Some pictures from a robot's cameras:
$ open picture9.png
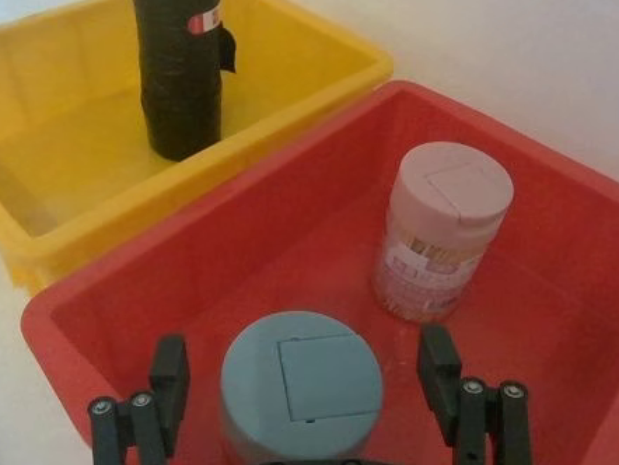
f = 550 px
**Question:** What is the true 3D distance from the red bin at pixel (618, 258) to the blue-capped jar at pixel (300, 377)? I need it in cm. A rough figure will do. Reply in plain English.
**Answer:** They're about 19 cm apart.

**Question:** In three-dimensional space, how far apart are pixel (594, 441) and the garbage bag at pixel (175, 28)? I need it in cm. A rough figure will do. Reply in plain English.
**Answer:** Roughly 26 cm.

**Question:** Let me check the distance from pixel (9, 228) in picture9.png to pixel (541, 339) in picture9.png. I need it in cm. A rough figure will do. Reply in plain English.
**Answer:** That's roughly 25 cm.

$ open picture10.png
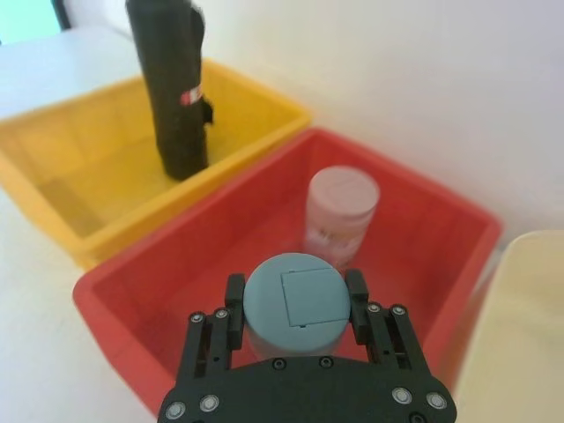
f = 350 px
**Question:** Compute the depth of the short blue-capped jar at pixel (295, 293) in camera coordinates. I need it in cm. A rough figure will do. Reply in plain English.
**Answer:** 14 cm, roughly.

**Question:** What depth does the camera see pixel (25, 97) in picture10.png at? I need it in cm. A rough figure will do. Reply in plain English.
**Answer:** The camera is 45 cm from pixel (25, 97) in picture10.png.

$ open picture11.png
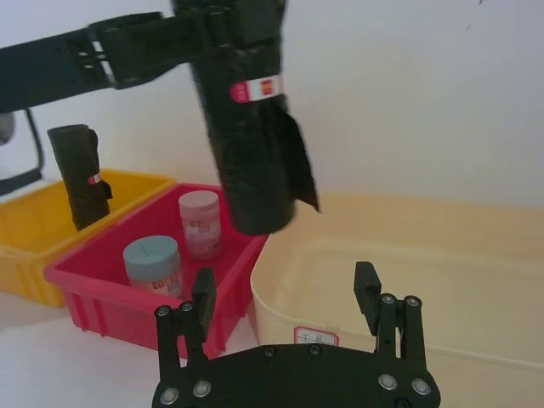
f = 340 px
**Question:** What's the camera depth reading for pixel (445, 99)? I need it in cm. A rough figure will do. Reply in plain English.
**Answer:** Maybe 42 cm.

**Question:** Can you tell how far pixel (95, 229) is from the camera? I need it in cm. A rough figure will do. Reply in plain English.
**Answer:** Its depth is about 38 cm.

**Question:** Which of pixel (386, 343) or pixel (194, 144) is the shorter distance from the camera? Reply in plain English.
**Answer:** Going with pixel (386, 343).

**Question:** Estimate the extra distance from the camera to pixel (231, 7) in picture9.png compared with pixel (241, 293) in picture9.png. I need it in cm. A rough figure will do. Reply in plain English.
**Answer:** About 11 cm.

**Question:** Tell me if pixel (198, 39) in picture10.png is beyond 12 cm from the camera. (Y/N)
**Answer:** Y

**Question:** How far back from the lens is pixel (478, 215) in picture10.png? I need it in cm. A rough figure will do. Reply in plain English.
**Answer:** 26 cm, roughly.

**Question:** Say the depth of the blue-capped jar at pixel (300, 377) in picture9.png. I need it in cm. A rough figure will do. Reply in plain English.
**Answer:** Roughly 17 cm.

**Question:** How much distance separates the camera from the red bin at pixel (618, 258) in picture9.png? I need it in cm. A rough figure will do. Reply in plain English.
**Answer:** Looks like 28 cm.

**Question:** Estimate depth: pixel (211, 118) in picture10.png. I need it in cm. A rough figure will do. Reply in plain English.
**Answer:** Depth: 33 cm.

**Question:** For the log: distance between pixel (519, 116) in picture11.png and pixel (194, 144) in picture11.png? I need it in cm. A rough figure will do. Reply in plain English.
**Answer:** About 46 cm.

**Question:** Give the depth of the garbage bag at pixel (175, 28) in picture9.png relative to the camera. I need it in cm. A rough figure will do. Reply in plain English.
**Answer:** That's 29 cm.

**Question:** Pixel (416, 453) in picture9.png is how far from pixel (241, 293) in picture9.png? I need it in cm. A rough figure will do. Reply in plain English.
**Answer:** Best guess: 11 cm.

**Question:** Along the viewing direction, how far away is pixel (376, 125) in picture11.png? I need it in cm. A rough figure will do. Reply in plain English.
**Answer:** Pixel (376, 125) in picture11.png sits about 45 cm away.

